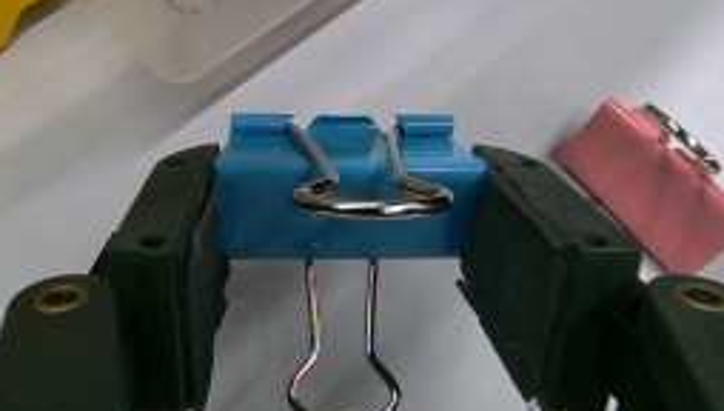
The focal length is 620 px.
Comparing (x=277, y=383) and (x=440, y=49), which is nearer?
(x=277, y=383)

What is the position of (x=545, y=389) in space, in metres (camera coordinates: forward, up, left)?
(0.081, -0.023, -0.023)

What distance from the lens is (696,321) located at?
2.71 inches

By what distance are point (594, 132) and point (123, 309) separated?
12.3 centimetres

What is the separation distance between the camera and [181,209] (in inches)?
3.20

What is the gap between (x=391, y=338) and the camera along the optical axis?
0.453ft

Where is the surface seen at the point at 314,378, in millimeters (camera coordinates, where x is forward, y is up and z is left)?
(131, -37, 10)

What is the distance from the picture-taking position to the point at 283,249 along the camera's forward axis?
0.323ft

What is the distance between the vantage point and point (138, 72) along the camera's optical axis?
169mm

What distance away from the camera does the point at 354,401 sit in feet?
0.427

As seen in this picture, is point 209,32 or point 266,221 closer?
point 266,221

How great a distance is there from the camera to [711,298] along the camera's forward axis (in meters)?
0.074

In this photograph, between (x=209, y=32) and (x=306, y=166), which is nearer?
(x=306, y=166)

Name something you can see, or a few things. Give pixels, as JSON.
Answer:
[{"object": "blue binder clip", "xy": [349, 189]}]

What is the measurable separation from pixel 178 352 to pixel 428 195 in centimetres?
4.1

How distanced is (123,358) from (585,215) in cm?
6.0

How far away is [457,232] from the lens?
0.098 metres
